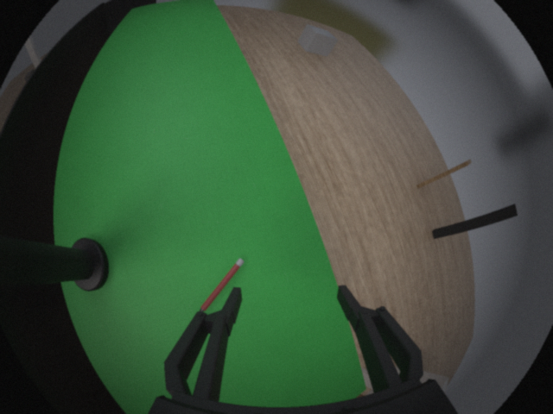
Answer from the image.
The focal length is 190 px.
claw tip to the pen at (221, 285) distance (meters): 0.16
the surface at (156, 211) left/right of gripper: left
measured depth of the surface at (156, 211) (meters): 0.26
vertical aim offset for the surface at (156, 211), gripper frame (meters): up 0.05
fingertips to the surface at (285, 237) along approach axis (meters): 0.18
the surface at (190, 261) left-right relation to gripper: left
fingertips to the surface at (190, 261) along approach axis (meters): 0.11
